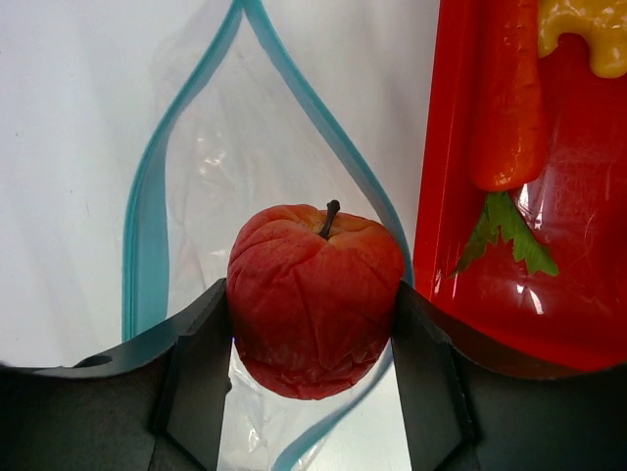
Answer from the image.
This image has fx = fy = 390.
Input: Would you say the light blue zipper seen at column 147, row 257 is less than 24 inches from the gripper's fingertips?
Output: Yes
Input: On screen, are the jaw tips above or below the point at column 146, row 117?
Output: Below
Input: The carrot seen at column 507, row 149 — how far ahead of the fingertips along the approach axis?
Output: About 3.6 inches
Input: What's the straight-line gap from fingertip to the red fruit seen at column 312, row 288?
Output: About 1.4 inches
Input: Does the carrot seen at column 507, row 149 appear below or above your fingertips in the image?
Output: Above
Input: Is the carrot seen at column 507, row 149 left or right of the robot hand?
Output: Right
